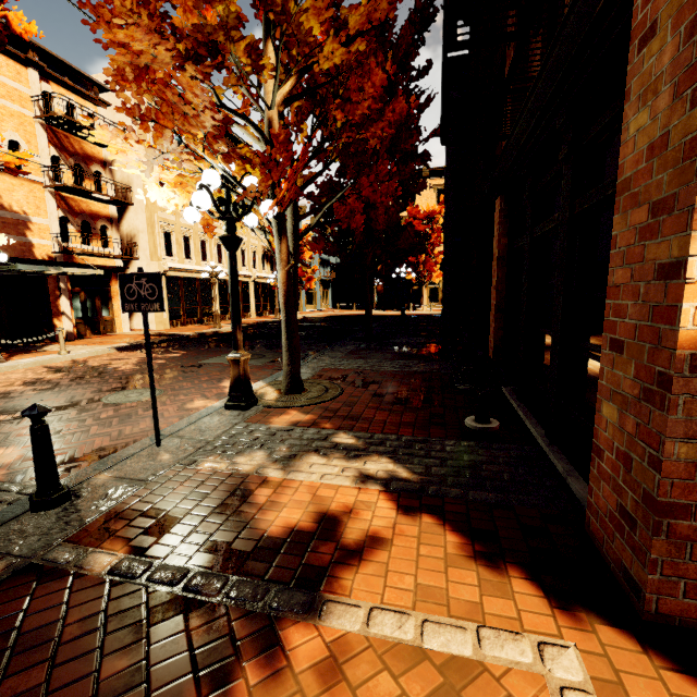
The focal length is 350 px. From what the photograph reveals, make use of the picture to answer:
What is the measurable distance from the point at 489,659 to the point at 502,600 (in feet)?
1.33

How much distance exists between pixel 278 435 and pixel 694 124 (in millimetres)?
4282

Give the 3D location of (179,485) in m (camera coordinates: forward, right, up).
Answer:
(3.31, -1.61, -1.30)

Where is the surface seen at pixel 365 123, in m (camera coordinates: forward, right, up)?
(5.00, 0.24, 3.22)

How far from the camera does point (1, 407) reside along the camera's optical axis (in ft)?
20.3

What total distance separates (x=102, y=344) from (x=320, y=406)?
12323mm

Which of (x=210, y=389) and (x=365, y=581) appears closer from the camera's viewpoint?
(x=365, y=581)

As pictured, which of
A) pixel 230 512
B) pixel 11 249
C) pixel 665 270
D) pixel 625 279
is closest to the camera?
pixel 665 270

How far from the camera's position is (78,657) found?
174cm

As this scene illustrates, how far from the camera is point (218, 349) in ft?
42.0

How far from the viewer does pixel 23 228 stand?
13.9 meters

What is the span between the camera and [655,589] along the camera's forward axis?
5.97 ft

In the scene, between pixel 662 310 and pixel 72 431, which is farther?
pixel 72 431

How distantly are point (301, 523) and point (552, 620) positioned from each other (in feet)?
5.55

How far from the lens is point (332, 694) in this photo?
1.55m

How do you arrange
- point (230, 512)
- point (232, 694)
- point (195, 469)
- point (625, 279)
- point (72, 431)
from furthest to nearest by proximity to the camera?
1. point (72, 431)
2. point (195, 469)
3. point (230, 512)
4. point (625, 279)
5. point (232, 694)

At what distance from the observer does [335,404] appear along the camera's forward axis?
5645 mm

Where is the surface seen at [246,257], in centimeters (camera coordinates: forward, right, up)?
(2858, -835, 746)

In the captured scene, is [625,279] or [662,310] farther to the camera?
[625,279]

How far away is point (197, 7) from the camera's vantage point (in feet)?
10.8

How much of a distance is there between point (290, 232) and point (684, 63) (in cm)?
531

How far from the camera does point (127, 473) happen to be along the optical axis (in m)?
3.50

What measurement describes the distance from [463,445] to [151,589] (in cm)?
315
